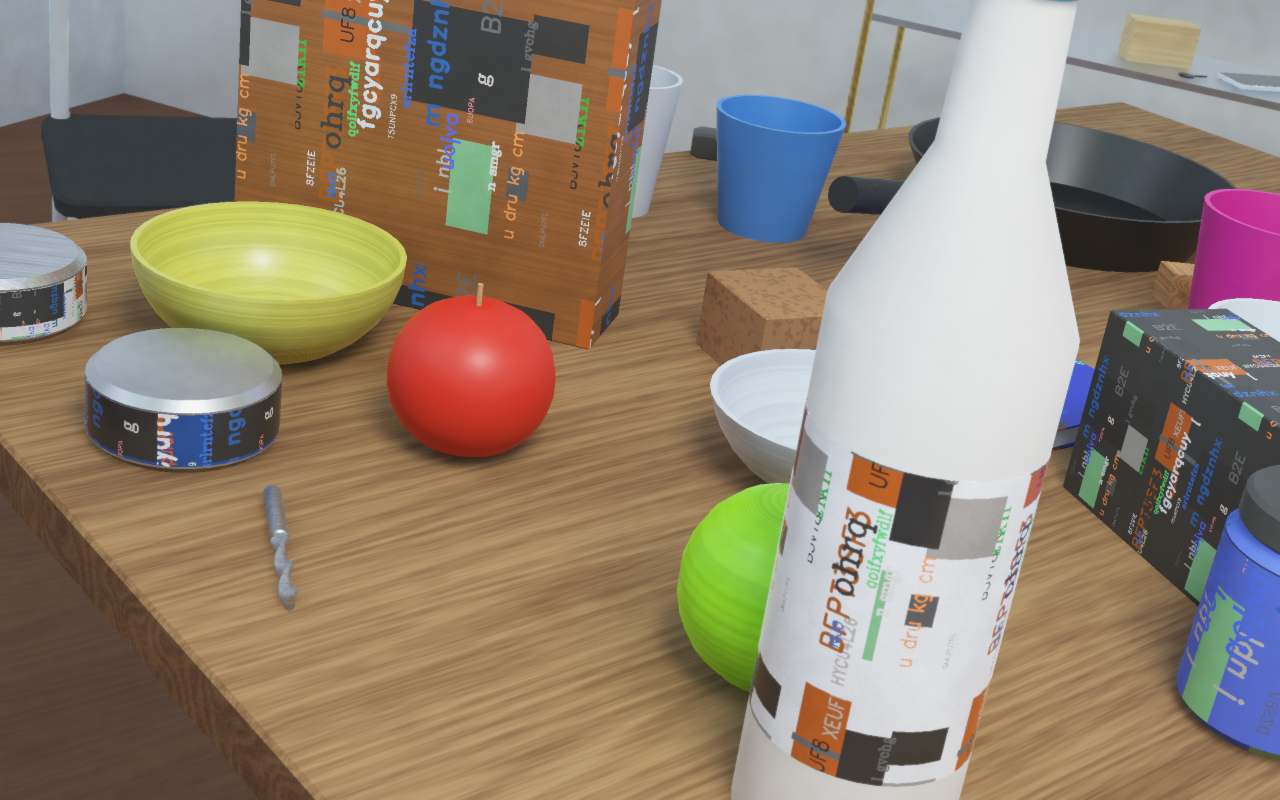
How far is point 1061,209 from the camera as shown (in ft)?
3.649

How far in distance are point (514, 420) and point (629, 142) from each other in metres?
0.207

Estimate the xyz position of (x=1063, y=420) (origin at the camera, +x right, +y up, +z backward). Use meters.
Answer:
(0.221, -0.011, -0.880)

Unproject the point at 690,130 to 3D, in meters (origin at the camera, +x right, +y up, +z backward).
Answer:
(0.113, 0.605, -3.784)

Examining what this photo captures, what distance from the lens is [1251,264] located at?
0.923m

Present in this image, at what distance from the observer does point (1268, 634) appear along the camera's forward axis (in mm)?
625

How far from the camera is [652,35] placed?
2.904ft

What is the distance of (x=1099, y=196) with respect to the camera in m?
1.300

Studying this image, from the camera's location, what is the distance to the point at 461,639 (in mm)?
647

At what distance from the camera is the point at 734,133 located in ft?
3.557

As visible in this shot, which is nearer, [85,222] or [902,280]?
[902,280]

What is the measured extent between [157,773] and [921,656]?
166.5cm

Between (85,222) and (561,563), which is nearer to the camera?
(561,563)

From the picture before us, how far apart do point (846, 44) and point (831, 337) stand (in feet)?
10.436

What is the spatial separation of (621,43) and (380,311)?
0.590ft

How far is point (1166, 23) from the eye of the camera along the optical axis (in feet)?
8.616

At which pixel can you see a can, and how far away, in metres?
[182,399], 0.720 metres

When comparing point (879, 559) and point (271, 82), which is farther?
point (271, 82)
